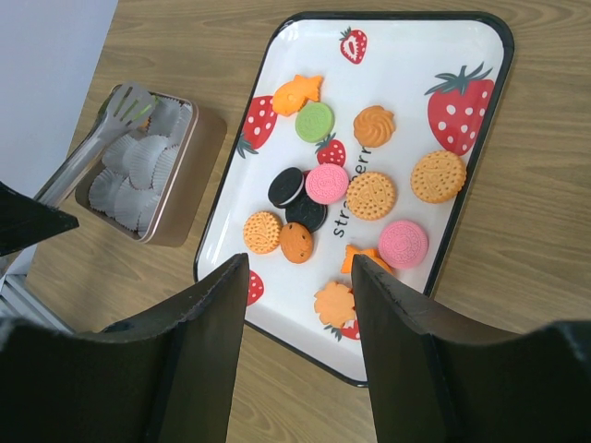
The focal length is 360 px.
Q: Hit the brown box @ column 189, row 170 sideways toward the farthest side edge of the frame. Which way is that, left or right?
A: right
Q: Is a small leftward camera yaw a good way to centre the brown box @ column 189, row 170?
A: yes
